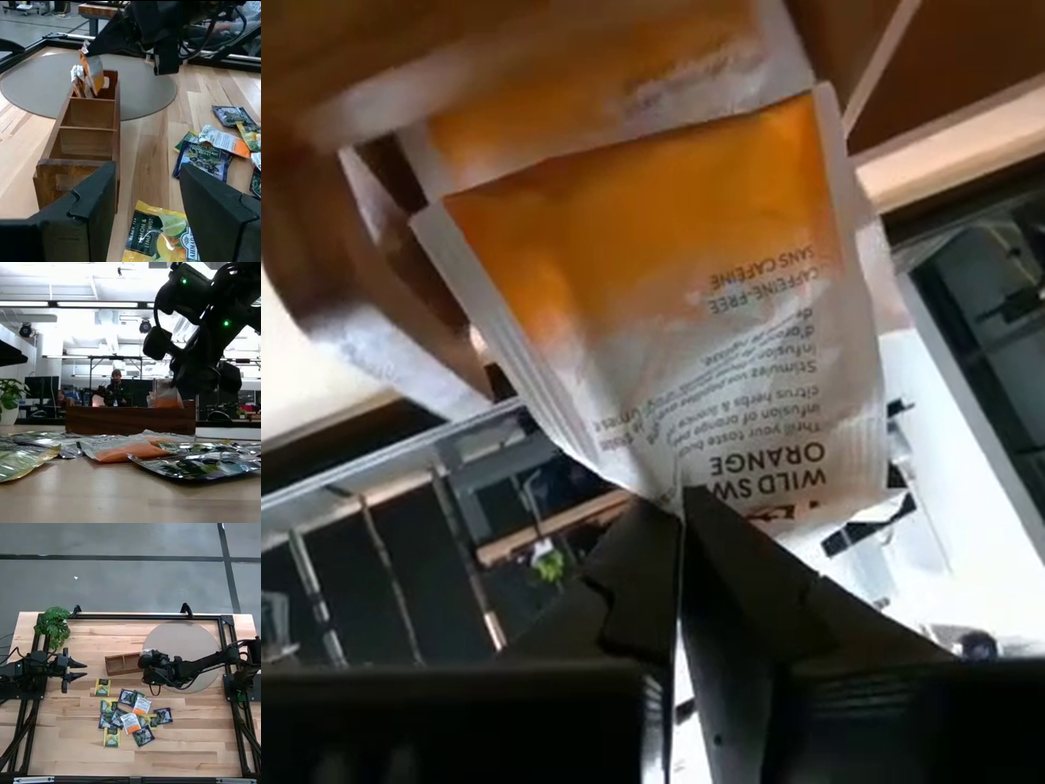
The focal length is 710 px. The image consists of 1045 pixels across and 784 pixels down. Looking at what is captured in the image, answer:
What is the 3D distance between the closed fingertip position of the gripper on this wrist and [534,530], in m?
2.812

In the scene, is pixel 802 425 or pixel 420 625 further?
pixel 420 625

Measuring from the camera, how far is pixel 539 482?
9.660 feet

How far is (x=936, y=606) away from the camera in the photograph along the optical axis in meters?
3.916

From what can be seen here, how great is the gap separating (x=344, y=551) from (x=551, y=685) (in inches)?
164.27

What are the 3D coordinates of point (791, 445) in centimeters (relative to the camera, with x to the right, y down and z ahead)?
(2.1, 0.8, 10.9)

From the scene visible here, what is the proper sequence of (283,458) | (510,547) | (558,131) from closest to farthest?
(558,131) < (283,458) < (510,547)

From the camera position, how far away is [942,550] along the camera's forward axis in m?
3.860

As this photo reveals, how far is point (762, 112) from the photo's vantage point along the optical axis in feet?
0.332

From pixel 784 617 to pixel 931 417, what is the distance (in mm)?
4014

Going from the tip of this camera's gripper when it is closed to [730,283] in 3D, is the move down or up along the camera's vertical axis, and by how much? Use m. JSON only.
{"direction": "up", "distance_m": 0.034}

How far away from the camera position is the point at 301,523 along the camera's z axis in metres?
3.855

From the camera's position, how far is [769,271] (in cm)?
10.5

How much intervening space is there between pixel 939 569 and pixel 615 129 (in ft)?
13.784

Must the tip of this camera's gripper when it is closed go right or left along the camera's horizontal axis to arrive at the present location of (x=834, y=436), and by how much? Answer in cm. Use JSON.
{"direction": "right", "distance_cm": 2.3}

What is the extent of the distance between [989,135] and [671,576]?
0.350m

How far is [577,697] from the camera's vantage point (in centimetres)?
3.5

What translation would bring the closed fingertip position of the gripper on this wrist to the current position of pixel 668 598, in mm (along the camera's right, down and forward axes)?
(-3, 2, -39)

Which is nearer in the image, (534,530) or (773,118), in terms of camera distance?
(773,118)

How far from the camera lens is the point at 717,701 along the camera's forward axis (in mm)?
80

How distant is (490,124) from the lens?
0.308 feet

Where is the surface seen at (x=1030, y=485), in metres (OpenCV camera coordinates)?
(1.857, 0.458, 3.584)

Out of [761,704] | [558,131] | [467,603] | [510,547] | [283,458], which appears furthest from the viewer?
[467,603]

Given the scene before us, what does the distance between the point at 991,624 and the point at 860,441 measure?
4.207 metres

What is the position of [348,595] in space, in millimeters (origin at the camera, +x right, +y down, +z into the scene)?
(-1617, 1083, 3667)

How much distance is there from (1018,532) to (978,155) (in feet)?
12.121

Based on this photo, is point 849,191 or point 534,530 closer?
point 849,191
